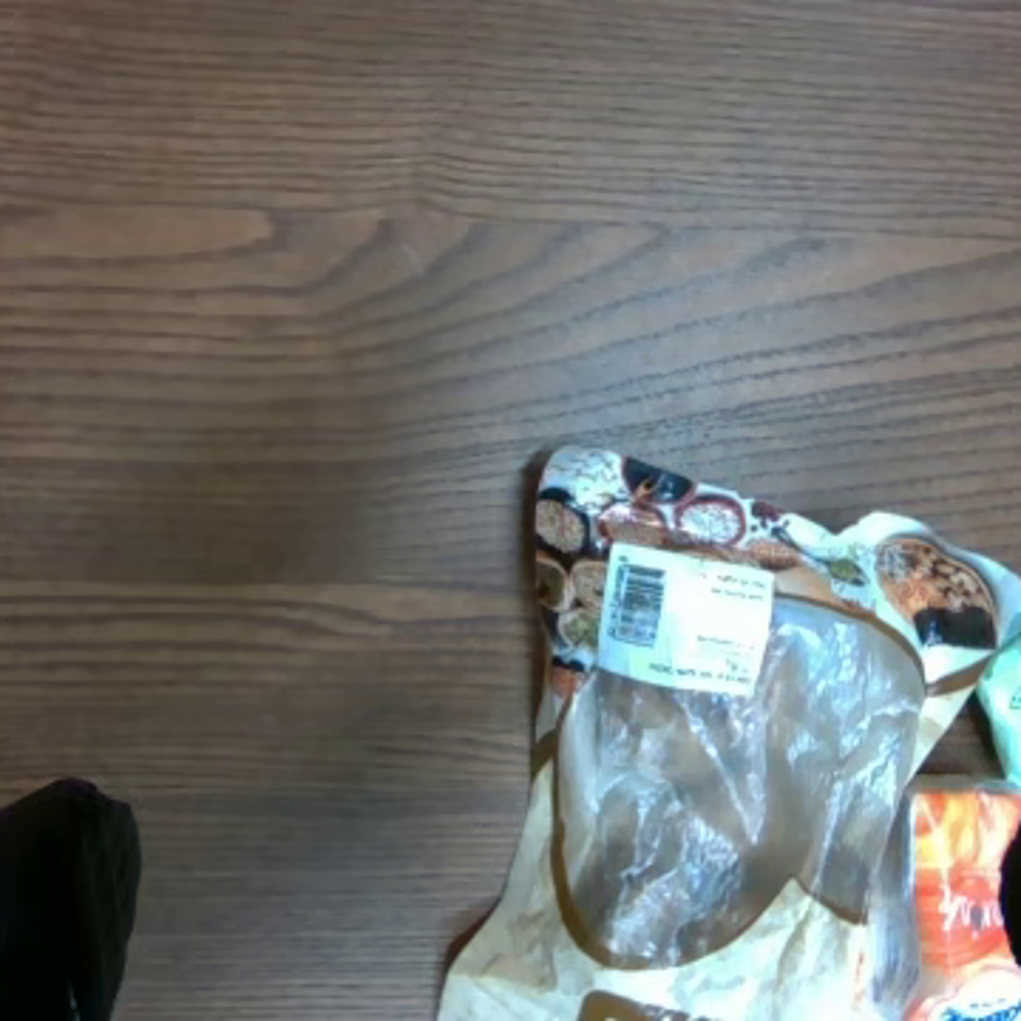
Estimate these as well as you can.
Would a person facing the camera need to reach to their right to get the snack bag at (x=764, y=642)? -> No.
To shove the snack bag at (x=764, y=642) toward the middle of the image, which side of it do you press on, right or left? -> Right.
